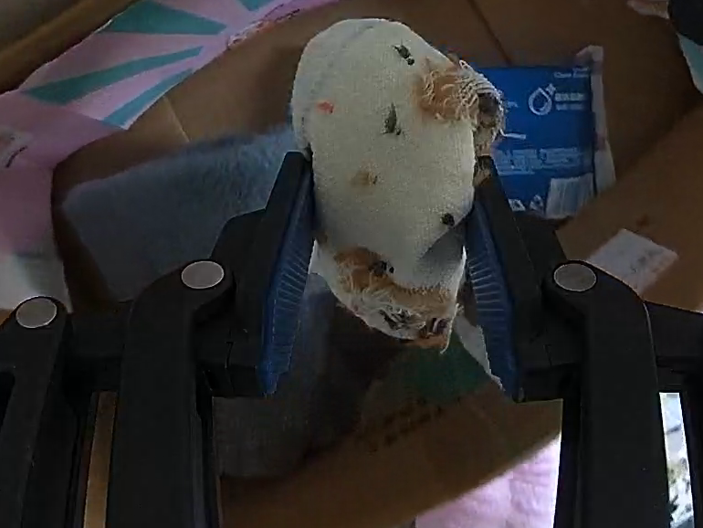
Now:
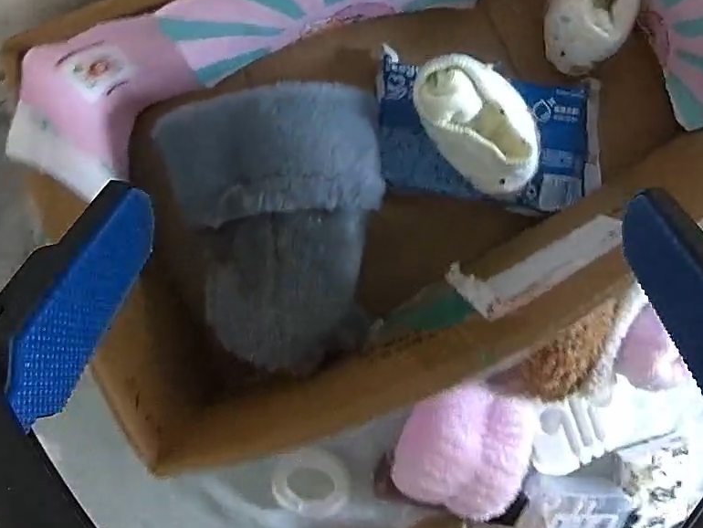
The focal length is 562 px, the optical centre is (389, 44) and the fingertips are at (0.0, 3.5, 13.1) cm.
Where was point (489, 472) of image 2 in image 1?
[521, 518]
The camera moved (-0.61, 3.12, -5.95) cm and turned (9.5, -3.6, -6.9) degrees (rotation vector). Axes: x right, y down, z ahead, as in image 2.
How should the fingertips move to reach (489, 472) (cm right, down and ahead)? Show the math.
In image 1: (521, 518)
Lens distortion: too large to triangulate
Estimated depth ≈ 18.1 cm
Right of the camera ≈ 4.2 cm
Down from the camera ≈ 17.8 cm
Offset = (right, down, depth) - fingertips = (4.2, 17.8, 18.1) - (0.0, 3.5, 13.1) = (4.2, 14.3, 5.0) cm
If I closed now, would that point be between the fingertips? no
